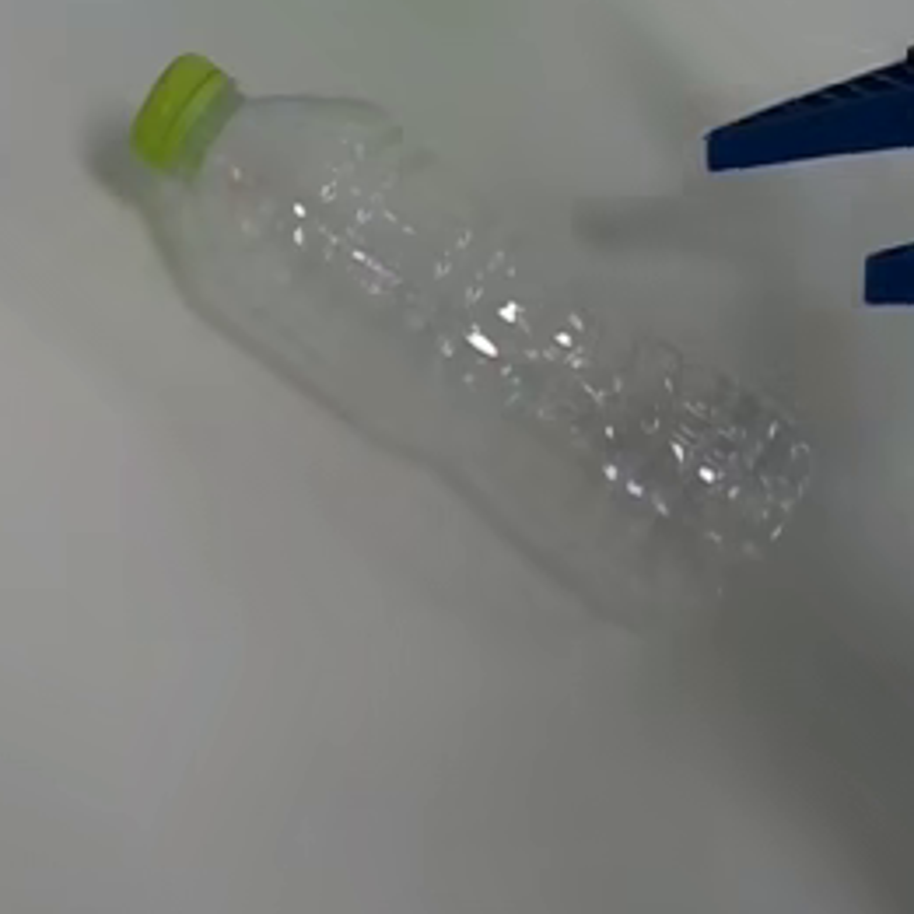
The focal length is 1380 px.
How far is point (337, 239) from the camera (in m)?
0.367
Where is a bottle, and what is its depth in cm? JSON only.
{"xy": [358, 267], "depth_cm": 37.5}
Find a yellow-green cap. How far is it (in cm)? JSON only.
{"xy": [183, 96], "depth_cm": 36.6}
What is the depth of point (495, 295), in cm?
37.2
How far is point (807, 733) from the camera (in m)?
0.410
